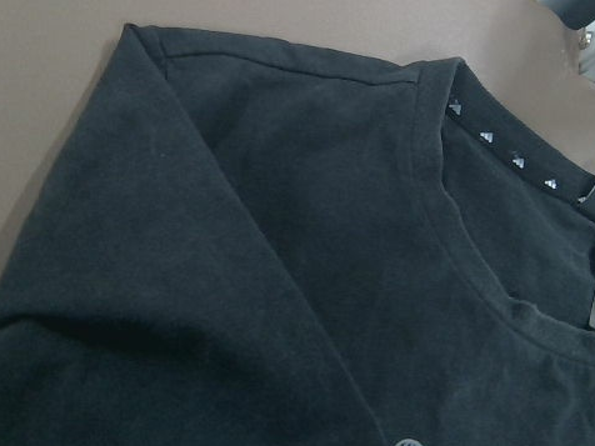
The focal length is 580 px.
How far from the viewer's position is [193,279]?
201 mm

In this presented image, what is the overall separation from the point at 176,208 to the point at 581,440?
0.202 meters

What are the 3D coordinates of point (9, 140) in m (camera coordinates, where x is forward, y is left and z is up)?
(0.217, 0.105, 0.030)

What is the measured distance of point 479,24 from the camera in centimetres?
30.1

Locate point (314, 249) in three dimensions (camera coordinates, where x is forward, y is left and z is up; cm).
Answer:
(23.8, -0.7, -1.1)

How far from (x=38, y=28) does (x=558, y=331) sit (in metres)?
0.258

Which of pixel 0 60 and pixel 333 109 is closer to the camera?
pixel 0 60

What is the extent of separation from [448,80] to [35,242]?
0.190 m

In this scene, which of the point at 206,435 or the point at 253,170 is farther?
the point at 253,170

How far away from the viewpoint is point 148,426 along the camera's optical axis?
0.613 ft

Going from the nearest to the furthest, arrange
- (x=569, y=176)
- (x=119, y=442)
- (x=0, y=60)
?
(x=119, y=442), (x=0, y=60), (x=569, y=176)

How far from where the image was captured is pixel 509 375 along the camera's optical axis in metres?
0.251

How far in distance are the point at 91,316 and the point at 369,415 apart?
97 millimetres

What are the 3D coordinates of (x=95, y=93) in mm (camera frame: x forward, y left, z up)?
(226, 77, 50)

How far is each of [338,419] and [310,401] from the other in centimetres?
1.1

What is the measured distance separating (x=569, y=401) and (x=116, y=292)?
19.9 centimetres

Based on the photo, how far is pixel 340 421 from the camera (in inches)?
7.66

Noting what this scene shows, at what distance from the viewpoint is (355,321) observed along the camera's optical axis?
23.7 centimetres

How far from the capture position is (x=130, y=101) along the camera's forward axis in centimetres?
22.6

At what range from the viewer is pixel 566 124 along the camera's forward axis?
0.301 m

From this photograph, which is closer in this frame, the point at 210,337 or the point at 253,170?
the point at 210,337

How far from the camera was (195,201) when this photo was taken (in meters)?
0.214

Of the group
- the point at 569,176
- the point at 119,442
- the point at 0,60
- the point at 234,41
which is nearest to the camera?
the point at 119,442
